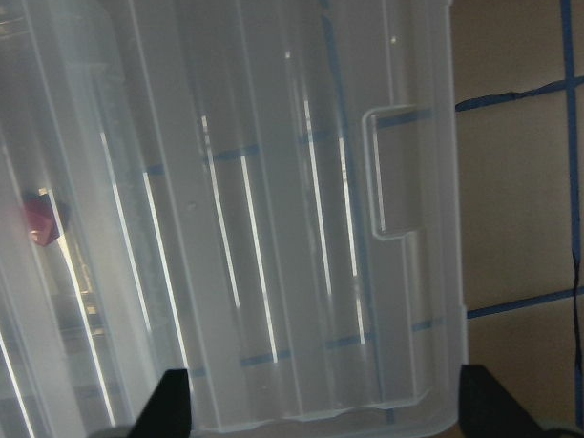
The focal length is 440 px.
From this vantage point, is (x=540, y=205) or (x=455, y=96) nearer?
(x=455, y=96)

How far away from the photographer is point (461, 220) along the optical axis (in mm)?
490

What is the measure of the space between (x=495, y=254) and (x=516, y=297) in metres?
0.063

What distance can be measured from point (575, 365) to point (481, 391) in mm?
528

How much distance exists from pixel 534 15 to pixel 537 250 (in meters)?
0.253

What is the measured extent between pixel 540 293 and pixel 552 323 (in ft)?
0.148

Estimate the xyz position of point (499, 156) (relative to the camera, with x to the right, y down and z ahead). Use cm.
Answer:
(22.4, -6.7, 47.5)

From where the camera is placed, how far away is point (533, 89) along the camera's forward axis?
459 mm

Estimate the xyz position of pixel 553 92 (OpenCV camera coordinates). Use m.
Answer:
(0.276, -0.134, 0.461)

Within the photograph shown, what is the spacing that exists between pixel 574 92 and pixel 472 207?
0.521ft

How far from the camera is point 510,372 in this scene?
544 mm

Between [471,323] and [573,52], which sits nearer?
[573,52]

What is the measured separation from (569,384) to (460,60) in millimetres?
423

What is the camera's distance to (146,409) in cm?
12.0

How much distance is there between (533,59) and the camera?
452 millimetres

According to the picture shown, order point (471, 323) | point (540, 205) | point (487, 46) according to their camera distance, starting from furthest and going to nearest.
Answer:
1. point (471, 323)
2. point (540, 205)
3. point (487, 46)

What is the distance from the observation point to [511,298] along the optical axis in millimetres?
518

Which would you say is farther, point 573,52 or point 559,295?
point 559,295

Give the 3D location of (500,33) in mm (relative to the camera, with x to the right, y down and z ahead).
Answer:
(211, -188, 444)

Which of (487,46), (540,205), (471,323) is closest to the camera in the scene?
(487,46)

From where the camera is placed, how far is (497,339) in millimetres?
531

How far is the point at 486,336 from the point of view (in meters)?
0.529

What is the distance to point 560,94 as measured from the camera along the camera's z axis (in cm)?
46.2
